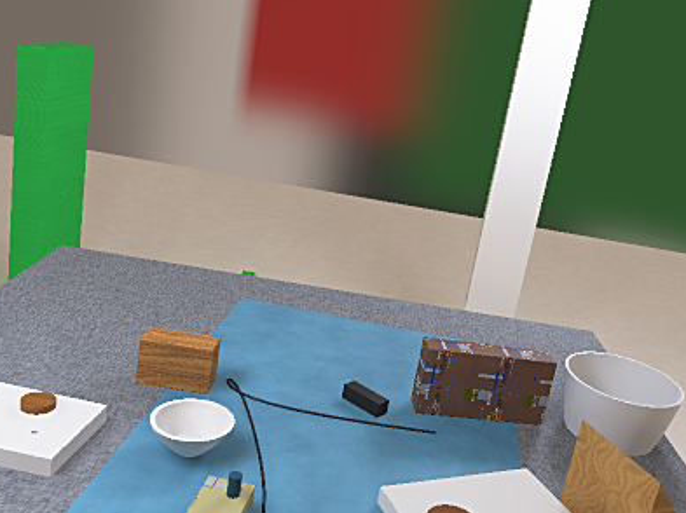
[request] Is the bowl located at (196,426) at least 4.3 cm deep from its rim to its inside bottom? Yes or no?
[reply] no
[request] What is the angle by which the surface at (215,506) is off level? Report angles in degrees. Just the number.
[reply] 0
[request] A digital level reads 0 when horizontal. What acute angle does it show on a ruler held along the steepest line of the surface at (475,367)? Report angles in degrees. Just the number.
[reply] 90
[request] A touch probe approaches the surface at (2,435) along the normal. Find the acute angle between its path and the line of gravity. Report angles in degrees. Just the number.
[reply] 0
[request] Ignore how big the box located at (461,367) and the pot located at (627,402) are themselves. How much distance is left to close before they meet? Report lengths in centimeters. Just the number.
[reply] 2.0
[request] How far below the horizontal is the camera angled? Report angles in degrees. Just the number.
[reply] 17
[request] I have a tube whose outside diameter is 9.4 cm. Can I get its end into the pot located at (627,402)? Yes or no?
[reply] yes
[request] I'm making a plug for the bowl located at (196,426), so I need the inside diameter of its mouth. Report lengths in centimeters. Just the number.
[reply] 7.6
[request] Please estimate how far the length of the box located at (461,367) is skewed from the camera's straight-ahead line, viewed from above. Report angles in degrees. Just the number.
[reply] 84
